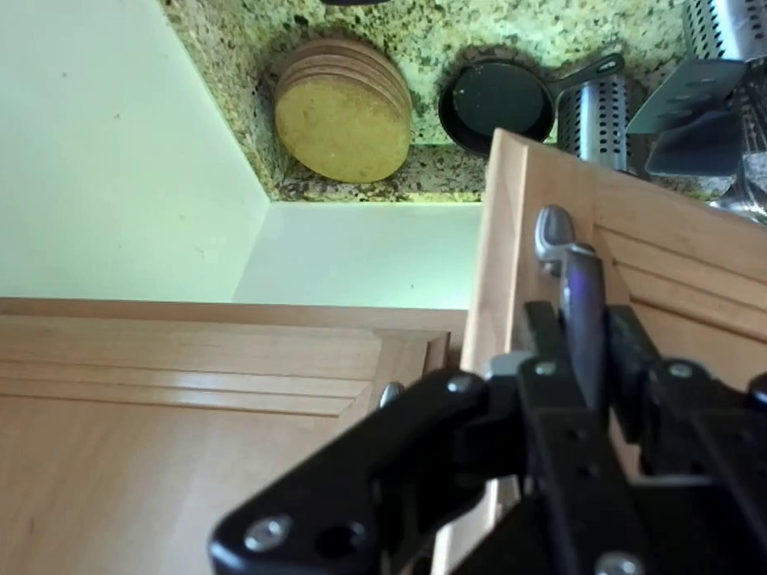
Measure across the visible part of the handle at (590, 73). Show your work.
Real size ~ 10.3 cm
Endpoints: (550, 94), (623, 57)
Size in the image = sqrt((623 - 550)**2 + (94 - 57)**2) = 82 px
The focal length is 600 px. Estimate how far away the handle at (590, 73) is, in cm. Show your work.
Distance from the camera = focal length * real size / size in the image = 600 * 10.3 / 82 = 75.4 cm
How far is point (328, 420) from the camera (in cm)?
34.5
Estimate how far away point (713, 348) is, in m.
0.202
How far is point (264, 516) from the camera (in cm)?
8.5
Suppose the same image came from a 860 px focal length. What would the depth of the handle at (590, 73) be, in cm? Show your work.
Distance from the camera = focal length * real size / size in the image = 860 * 10.3 / 82 = 108.0 cm
